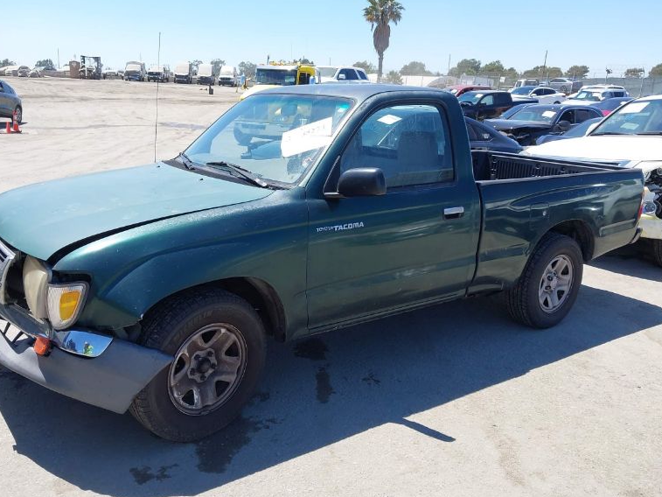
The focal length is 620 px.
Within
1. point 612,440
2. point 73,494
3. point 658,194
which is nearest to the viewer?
point 73,494

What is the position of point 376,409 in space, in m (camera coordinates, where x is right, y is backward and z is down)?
(0.28, -3.88, 1.00)

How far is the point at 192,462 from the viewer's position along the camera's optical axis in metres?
3.24

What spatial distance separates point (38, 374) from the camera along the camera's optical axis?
9.96 feet

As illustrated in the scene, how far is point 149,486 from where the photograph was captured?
9.95 feet

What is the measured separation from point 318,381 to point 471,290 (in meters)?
1.37

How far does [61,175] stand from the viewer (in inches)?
436

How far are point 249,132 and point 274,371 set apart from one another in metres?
1.68

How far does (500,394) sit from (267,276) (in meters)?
1.85

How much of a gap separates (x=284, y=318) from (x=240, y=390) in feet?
1.60

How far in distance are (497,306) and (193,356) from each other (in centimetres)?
338

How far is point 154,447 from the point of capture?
336 centimetres

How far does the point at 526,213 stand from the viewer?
4.84 metres

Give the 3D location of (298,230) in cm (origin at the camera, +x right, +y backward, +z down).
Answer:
(-19, -356, -10)

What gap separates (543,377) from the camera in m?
4.45

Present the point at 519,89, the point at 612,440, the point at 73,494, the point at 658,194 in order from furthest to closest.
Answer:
the point at 519,89, the point at 658,194, the point at 612,440, the point at 73,494

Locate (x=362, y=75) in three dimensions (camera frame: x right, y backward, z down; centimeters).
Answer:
(152, -3039, -839)

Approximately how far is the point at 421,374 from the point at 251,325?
4.81 feet

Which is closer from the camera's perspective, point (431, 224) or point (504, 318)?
point (431, 224)

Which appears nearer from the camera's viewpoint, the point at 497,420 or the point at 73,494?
the point at 73,494

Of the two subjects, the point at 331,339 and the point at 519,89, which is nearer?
the point at 331,339

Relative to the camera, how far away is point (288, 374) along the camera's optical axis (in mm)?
4289

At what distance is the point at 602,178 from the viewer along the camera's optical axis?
5456 millimetres
